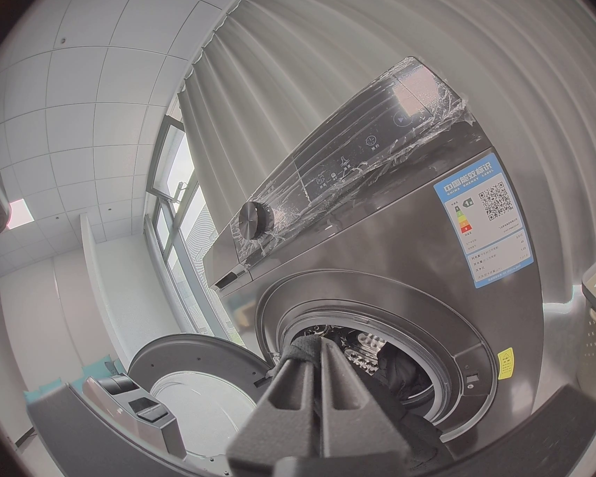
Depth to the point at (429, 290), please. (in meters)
0.156m
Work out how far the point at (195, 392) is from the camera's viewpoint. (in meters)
0.301m
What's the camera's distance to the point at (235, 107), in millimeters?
979mm
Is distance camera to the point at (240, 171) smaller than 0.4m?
no
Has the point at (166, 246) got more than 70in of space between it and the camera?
yes
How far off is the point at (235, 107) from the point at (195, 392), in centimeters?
137.2cm
